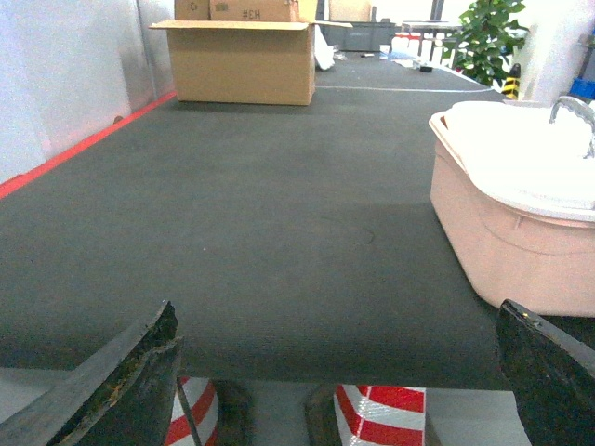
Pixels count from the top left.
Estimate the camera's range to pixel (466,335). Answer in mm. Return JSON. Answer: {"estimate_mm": 400}
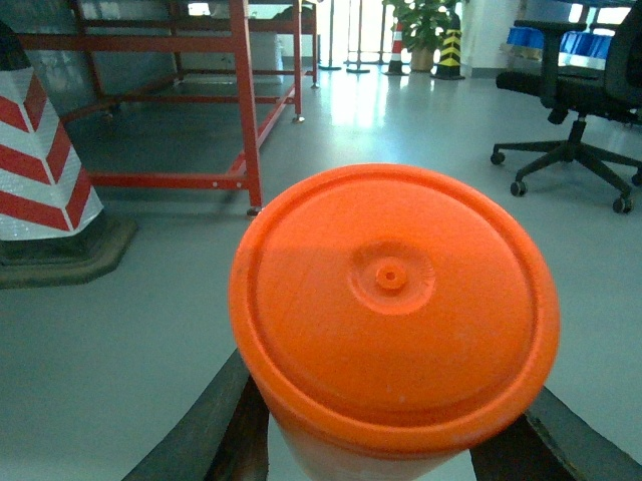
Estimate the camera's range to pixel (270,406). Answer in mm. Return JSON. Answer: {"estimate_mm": 66}
